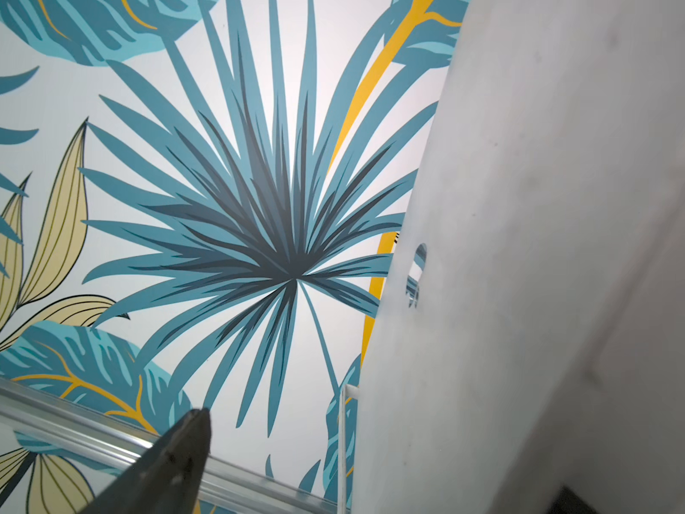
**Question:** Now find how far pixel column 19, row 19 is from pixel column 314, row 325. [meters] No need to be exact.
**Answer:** 0.45

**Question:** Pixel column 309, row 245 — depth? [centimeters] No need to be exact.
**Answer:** 34

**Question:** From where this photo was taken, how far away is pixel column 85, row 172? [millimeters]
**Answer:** 330

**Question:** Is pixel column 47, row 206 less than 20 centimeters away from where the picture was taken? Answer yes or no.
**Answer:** no

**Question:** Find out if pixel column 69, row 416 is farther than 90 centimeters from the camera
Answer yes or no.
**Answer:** no

